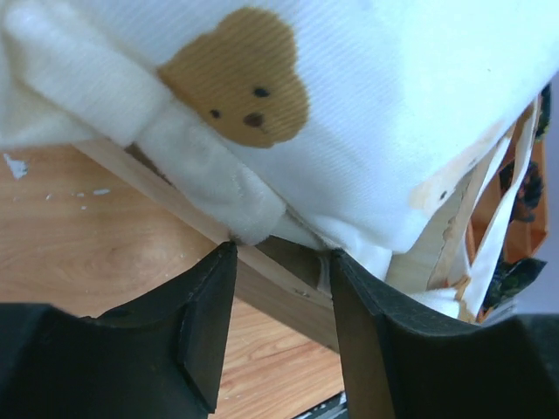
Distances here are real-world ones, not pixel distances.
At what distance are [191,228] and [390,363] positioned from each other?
0.194m

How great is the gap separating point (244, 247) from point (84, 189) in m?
0.119

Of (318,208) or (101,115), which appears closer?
(101,115)

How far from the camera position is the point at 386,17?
0.076m

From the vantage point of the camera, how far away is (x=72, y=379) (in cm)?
4.2

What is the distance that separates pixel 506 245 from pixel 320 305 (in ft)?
1.518

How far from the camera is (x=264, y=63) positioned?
0.079 meters

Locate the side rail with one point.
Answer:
(293, 297)

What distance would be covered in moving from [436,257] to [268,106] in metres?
0.119

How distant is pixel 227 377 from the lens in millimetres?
265

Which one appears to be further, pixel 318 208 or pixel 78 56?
pixel 318 208

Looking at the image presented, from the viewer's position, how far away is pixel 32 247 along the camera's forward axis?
184 millimetres

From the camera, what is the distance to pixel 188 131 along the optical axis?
0.336 ft

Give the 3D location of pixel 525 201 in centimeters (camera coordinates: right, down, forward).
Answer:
(31.8, -1.5, 44.5)

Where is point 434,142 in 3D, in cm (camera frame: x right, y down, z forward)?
(4.4, -2.1, 10.1)

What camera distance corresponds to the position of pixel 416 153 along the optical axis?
101 millimetres

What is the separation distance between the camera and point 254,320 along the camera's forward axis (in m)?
0.277

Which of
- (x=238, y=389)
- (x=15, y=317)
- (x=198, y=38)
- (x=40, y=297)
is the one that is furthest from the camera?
(x=238, y=389)
